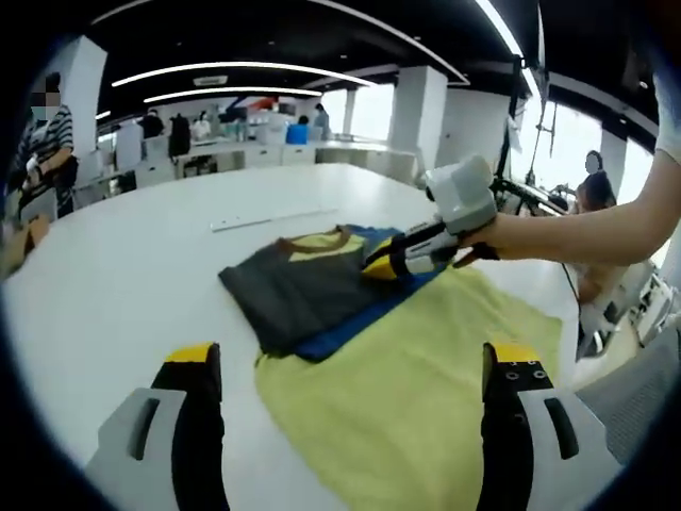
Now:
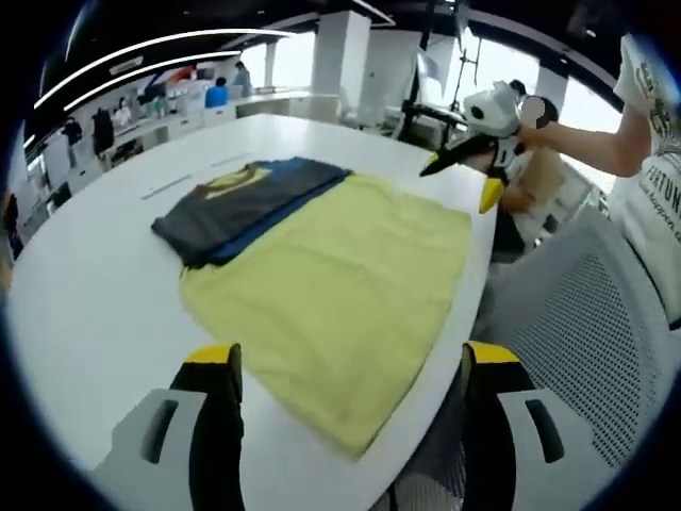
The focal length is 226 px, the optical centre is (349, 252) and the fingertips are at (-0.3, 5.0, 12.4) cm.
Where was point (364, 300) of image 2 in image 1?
[470, 427]
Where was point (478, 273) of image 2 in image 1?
[564, 391]
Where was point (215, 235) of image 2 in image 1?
[305, 319]
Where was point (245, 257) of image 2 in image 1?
[342, 356]
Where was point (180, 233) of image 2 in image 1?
[258, 302]
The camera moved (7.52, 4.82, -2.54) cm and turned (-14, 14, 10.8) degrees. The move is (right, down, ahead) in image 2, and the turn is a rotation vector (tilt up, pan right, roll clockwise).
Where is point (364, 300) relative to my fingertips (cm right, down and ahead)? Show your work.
In image 1: (470, 427)
Lens distortion: too large to triangulate
Estimated depth: about 21.1 cm
Right of the camera = (x - centre x) * depth / focal length = (364 - 349) * 21.1 / 226 = 1.4 cm
Down from the camera = (y - centre y) * depth / focal length = (300 - 252) * 21.1 / 226 = 4.5 cm
From the fingertips = (right, down, depth) - fingertips = (1.4, 4.5, 21.1) - (-0.3, 5.0, 12.4) = (1.7, -0.5, 8.7) cm
Between the fingers? no
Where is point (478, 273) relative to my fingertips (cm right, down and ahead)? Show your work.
In image 1: (564, 391)
Lens distortion: too large to triangulate
Estimated depth: about 25.4 cm
Right of the camera: about 16.4 cm
Down from the camera: about 2.6 cm
From the fingertips = (right, down, depth) - fingertips = (16.4, 2.6, 25.4) - (-0.3, 5.0, 12.4) = (16.7, -2.4, 13.0) cm
Between the fingers? no
